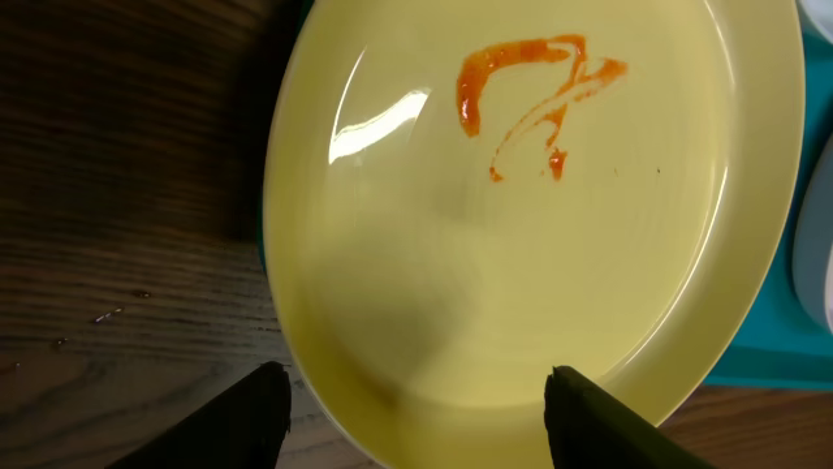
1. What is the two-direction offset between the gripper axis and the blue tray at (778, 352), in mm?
The gripper should go 213 mm to the right and 98 mm down.
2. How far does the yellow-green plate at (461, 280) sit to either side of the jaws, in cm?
Estimate: 1.5 cm to the right.
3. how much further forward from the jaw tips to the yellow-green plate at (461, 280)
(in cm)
About 4.3 cm.
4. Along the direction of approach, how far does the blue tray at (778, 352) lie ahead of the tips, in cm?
12.1 cm more.
